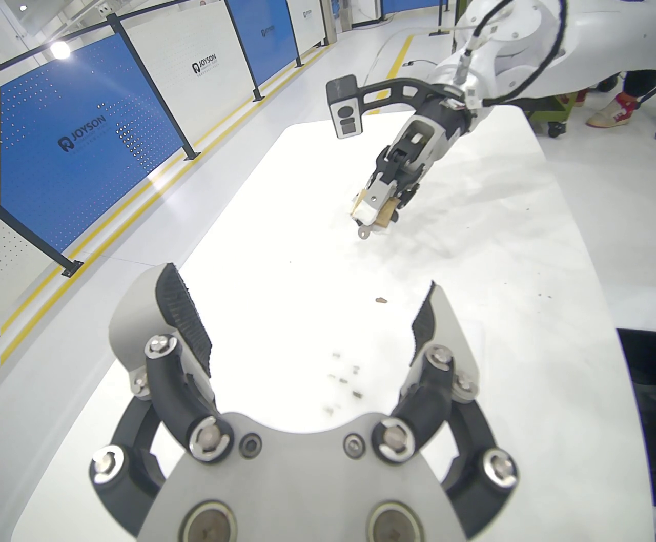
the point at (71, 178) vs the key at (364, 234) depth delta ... 128.5 centimetres
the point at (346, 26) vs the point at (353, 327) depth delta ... 397.2 centimetres
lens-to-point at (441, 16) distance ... 331.7 centimetres
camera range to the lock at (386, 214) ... 26.3 centimetres
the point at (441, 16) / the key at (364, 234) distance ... 520.9 centimetres
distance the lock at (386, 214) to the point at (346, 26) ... 606.0 centimetres
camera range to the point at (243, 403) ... 26.7 centimetres
